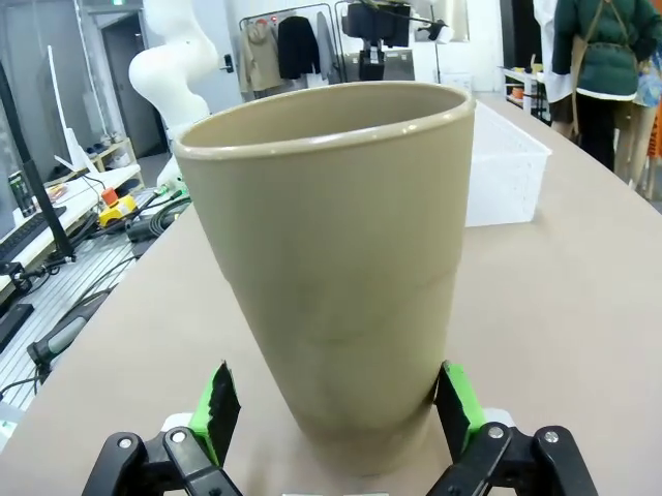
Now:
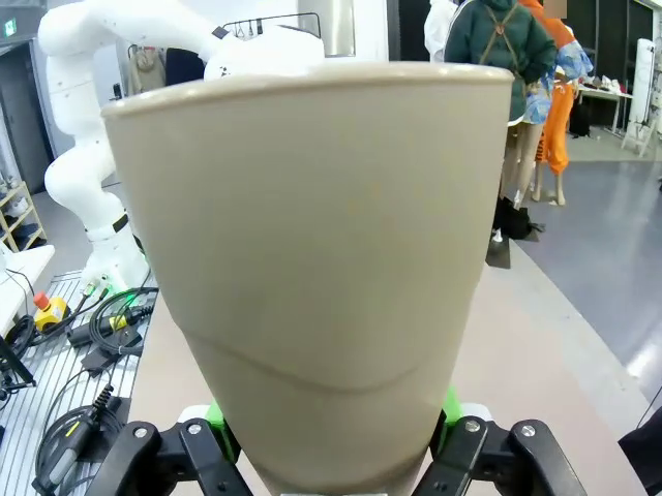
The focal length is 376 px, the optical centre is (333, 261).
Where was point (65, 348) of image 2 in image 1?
[123, 243]
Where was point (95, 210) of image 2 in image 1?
[178, 105]
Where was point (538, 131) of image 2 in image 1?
[651, 116]
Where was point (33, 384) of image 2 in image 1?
[72, 259]
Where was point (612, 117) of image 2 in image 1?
out of view
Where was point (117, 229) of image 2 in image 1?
hidden
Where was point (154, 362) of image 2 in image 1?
[193, 215]
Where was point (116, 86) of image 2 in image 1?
[227, 56]
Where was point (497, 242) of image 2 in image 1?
hidden
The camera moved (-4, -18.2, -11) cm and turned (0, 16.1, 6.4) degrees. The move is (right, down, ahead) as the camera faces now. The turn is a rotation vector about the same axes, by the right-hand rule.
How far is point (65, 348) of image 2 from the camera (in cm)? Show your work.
Same point in image 1: (123, 243)
Lens distortion: too large to triangulate
Depth ≈ 70.8 cm
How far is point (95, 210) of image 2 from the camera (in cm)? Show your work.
Same point in image 1: (178, 105)
Lens distortion: too large to triangulate
Depth ≈ 71.4 cm
